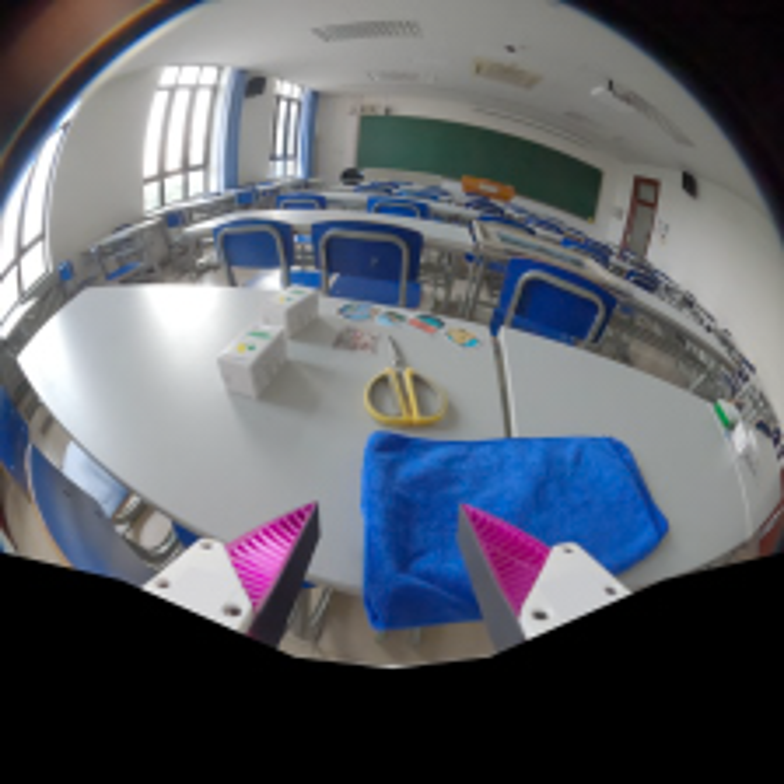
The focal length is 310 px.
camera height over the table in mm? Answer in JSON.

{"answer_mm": 214}

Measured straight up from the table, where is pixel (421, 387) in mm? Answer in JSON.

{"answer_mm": 0}

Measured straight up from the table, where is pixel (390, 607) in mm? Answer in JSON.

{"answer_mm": 26}

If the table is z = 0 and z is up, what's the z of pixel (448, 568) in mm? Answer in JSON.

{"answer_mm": 24}

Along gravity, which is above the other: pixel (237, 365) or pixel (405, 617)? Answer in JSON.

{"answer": "pixel (237, 365)"}

